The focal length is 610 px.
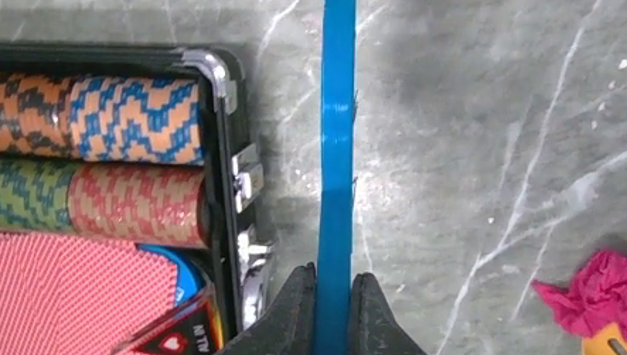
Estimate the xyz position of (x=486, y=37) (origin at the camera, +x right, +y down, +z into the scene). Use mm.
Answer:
(79, -63, 275)

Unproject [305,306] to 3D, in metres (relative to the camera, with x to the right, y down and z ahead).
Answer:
(-0.001, 0.024, 0.115)

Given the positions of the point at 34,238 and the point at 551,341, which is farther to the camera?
the point at 34,238

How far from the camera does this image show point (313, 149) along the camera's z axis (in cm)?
31.4

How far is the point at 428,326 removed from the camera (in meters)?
0.33

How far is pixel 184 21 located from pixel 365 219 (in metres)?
0.13

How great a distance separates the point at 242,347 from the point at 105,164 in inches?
9.40

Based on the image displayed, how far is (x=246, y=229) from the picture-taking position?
0.995 ft

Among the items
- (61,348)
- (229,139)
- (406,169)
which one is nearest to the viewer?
(229,139)

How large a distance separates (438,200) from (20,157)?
8.44 inches

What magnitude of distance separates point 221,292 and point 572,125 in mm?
187

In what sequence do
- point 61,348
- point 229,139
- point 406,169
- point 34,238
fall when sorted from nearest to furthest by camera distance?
point 229,139 < point 406,169 < point 34,238 < point 61,348

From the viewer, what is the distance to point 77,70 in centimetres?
30.2

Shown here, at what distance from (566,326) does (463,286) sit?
0.06 meters

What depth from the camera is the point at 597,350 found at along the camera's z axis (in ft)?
0.98

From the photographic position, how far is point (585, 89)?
0.27 metres

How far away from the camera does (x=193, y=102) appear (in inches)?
10.84

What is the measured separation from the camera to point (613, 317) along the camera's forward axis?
11.16 inches

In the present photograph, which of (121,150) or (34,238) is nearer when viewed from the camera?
(121,150)

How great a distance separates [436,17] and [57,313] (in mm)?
265

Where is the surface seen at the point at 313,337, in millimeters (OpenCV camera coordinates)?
(0, 27, 102)

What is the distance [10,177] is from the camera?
317mm

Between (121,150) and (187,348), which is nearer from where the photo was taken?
(121,150)
